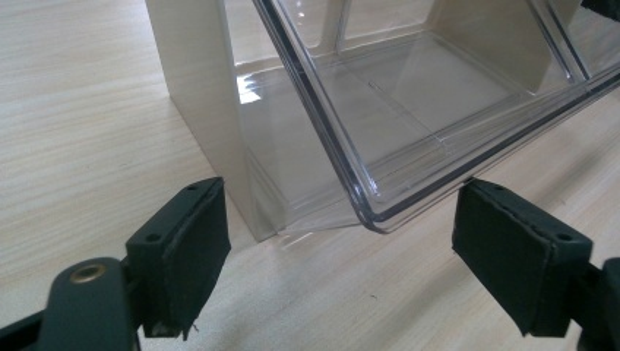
Q: What's the camera depth reading for the spot at (27,269)?
A) 13.1 centimeters
B) 5.0 centimeters
C) 21.4 centimeters
D) 8.1 centimeters
A: A) 13.1 centimeters
Q: If you measured from the camera, would the spot at (496,335) or the spot at (509,35) be closer?
A) the spot at (496,335)
B) the spot at (509,35)
A: A) the spot at (496,335)
Q: What's the z-distance of the spot at (158,163) from the camera?
A) 8.8 centimeters
B) 4.5 centimeters
C) 17.5 centimeters
D) 34.5 centimeters
A: C) 17.5 centimeters
Q: Estimate depth: the spot at (206,138).
A) 10.5 centimeters
B) 16.3 centimeters
A: B) 16.3 centimeters
